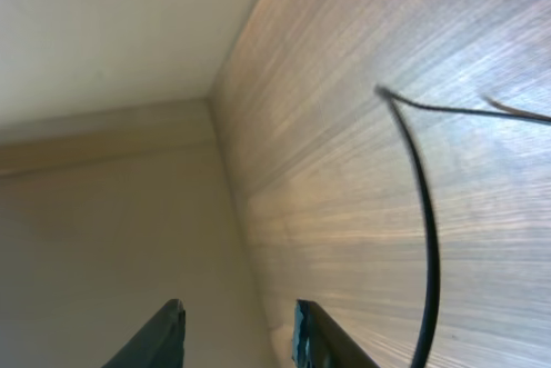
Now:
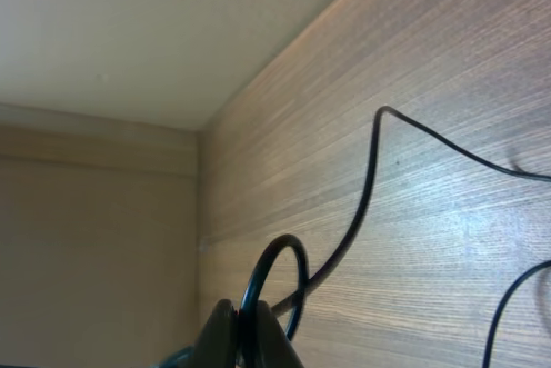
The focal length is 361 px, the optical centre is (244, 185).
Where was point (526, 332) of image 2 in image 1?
[513, 220]
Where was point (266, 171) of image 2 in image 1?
[273, 122]
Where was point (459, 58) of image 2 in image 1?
out of view
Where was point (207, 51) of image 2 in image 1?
[188, 22]
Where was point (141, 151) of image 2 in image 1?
[159, 130]
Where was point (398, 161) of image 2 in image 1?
[383, 88]
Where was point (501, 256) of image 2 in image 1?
[484, 157]
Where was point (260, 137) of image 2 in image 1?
[261, 90]
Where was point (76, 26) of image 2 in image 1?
[63, 36]
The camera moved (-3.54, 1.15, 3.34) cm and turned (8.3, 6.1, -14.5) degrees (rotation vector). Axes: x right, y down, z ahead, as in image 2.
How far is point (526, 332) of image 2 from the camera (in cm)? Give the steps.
Match in image 1: (513, 220)
Lens distortion: small
Without the rotation = (513, 220) rotated by (-8.3, -6.1, 14.5) degrees = (443, 329)
Shift in x = 443 − 526 = -83 px
Pixels from centre = 443 − 244 = 199 px
Depth = (focal length × move right − pixels from centre × move ahead) ÷ shift = (361 × (-3.54) − 199 × 3.34) ÷ (-83) = (-1277.94 − 664.66) ÷ (-83) = -1942.6 ÷ (-83) = 23.4 cm
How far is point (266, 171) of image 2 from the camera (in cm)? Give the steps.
Match in image 1: (273, 122)
Lens distortion: small
Without the rotation = (273, 122) rotated by (-8.3, -6.1, 14.5) degrees = (243, 179)
Shift in x = 243 − 266 = -23 px
Pixels from centre = 243 − 244 = -1 px
Depth = (focal length × move right − pixels from centre × move ahead) ÷ shift = (361 × (-3.54) − (-1) × 3.34) ÷ (-23) = (-1277.94 − (-3.34)) ÷ (-23) = -1274.6 ÷ (-23) = 55.4 cm
